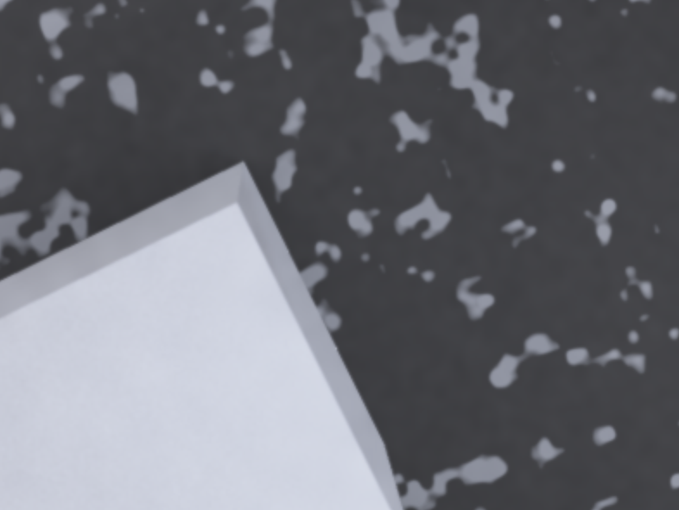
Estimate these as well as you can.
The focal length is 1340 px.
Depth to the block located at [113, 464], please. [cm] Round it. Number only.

13

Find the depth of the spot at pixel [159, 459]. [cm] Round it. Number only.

13

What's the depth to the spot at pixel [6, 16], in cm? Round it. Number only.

16

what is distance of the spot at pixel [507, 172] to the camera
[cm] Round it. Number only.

17

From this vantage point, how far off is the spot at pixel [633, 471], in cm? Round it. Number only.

18

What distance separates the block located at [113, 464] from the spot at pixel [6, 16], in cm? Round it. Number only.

6

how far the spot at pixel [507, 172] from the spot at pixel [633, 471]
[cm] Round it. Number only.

4

